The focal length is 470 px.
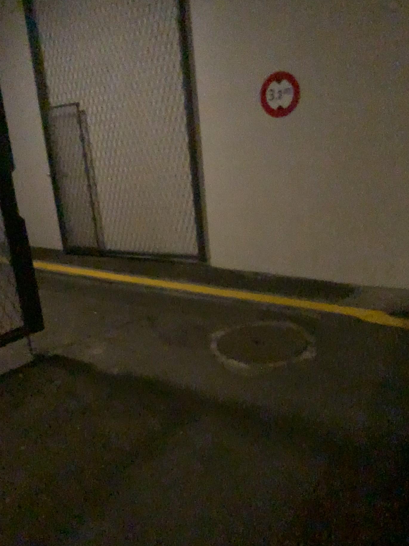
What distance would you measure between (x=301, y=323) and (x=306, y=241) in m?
1.18

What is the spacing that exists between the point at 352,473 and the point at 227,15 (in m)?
4.08

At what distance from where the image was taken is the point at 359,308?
3862 millimetres

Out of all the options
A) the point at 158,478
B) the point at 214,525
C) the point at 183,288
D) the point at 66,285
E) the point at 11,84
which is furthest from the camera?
the point at 66,285

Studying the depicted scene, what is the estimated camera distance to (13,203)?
129 inches

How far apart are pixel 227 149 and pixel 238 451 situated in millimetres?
3320

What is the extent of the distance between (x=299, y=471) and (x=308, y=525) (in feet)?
1.00

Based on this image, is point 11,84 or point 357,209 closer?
point 11,84

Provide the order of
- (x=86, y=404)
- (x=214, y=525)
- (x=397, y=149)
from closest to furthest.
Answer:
(x=214, y=525), (x=86, y=404), (x=397, y=149)

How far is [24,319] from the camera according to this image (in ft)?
11.1

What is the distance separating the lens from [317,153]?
431cm

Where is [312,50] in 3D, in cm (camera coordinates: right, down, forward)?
(95, -194, 408)

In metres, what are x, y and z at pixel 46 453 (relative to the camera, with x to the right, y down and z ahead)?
(-0.78, 0.89, 2.33)

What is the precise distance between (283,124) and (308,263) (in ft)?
4.44

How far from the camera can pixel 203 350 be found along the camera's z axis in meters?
3.35

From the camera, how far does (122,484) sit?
209cm

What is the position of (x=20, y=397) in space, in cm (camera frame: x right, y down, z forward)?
(-113, 76, 287)

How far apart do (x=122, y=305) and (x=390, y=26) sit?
10.6ft

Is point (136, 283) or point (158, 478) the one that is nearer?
point (158, 478)

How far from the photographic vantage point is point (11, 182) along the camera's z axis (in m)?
3.21

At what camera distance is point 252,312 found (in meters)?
3.96

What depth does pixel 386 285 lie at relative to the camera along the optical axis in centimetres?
423

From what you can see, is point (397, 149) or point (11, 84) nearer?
point (11, 84)
